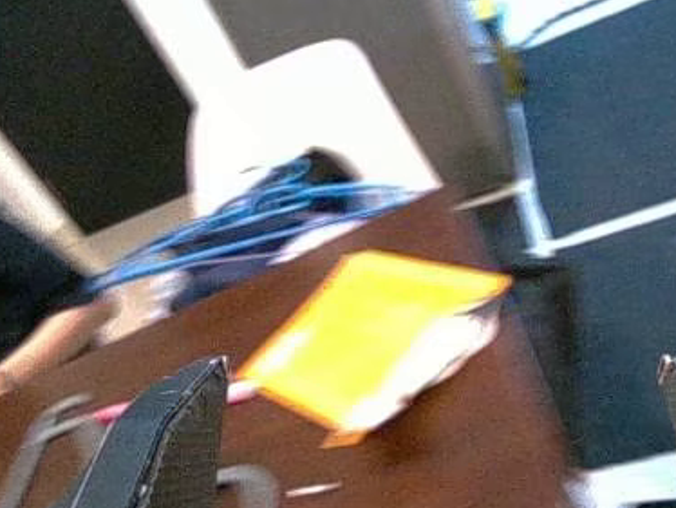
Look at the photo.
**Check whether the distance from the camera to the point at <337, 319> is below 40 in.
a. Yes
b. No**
a

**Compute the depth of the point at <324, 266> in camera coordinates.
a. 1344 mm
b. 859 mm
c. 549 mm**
c

